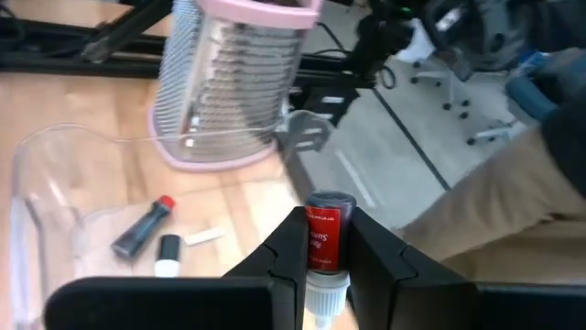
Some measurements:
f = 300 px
* **the small red-labelled bottle seen at (329,233) z distance from camera (cm):** 9.1
* **viewer distance to pixel (169,85) (cm):** 30.1
* **lens-to-pixel (143,107) distance (cm):** 37.5
* **foreground pick, pixel (256,64) vs pixel (355,302):** pixel (355,302)
* **pixel (0,78) distance from lens (cm):** 32.4
* **dist pixel (171,60) to the small red-labelled bottle seen at (329,233) (cm):** 26.6
